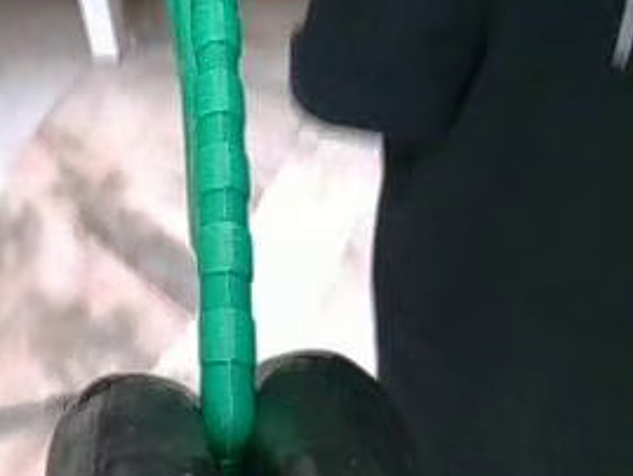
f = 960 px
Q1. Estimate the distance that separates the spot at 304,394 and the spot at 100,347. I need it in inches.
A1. approx. 34.4 in

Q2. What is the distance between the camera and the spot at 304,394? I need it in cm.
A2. approx. 8.3 cm

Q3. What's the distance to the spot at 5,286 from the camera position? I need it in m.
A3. approx. 0.980 m

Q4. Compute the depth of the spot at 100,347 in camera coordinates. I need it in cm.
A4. approx. 92.6 cm

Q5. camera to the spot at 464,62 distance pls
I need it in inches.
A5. approx. 14.1 in

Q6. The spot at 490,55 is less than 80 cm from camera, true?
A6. yes

